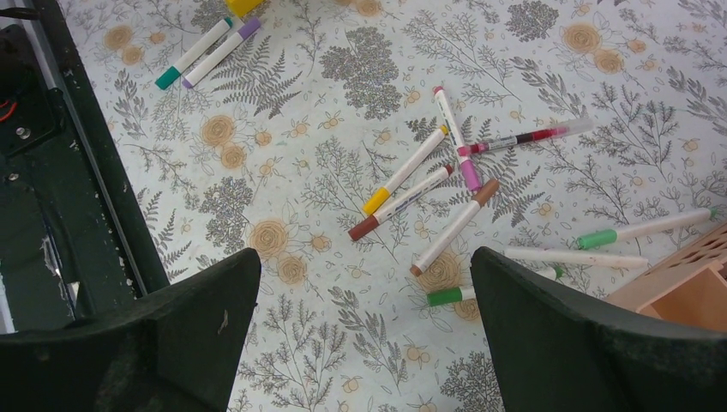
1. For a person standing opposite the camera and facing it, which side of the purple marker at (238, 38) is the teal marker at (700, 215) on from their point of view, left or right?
left
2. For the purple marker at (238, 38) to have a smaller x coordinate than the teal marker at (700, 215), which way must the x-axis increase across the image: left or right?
right
